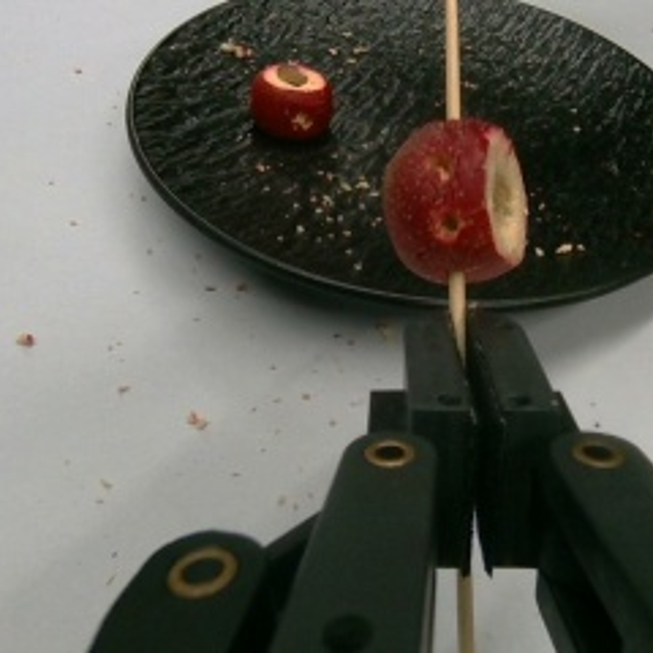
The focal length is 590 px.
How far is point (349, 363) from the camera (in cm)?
16.3
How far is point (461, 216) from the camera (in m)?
0.083
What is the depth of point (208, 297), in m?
0.174
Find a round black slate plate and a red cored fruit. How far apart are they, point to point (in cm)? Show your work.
Round black slate plate: pixel (284, 197), depth ≈ 18.5 cm
Red cored fruit: pixel (455, 186), depth ≈ 8.2 cm
Gap across the image ≈ 4.8 cm
Depth gap = 18.5 - 8.2 = 10.3 cm
Distance = sqrt(gap across the image^2 + depth gap^2) = sqrt(4.8^2 + 10.3^2) = 11.4 cm
